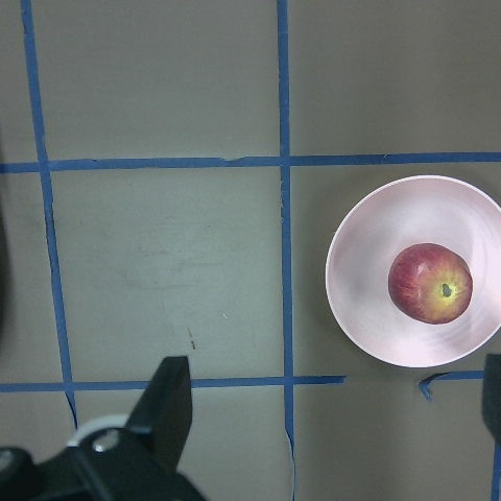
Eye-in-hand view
Would the centre of the photo get closer to the bowl at pixel [444, 211] if the bowl at pixel [444, 211] were nudged slightly leftward? Return JSON.
=> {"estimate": "yes"}
Which would need a bigger patch of clear table to be put down, the apple or the bowl at pixel [444, 211]? Return JSON.
=> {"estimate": "the bowl"}
In an upside-down mirrored copy of this picture, flipped only top to bottom, which half holds the apple: right or left? Return JSON.
=> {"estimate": "right"}
Which item needs a wide doorway for the arm to carry it through, the bowl at pixel [444, 211] or the apple? Return JSON.
=> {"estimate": "the bowl"}
